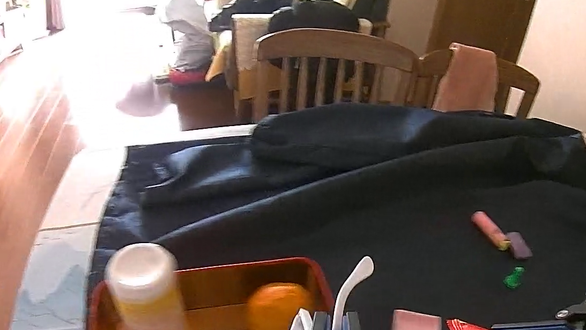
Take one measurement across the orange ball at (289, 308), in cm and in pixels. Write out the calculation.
Real span ≈ 5.2 cm
Edges: (247, 315), (313, 305)
Span in pixels = √((313 - 247)² + (315 - 305)²) = 67 px
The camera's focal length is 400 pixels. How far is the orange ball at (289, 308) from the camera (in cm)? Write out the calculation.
Depth = focal length × real span / span in pixels = 400 × 5.2 / 67 = 31.0 cm
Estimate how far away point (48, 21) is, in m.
3.147
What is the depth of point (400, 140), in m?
0.546
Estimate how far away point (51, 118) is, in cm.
202.7
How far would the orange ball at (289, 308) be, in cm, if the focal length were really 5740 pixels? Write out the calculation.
Depth = focal length × real span / span in pixels = 5740 × 5.2 / 67 = 445.5 cm
